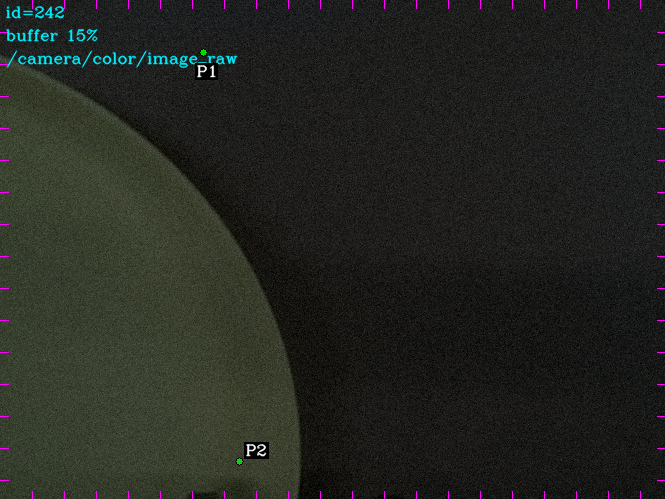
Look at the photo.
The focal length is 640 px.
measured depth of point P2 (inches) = 6
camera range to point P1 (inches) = 6
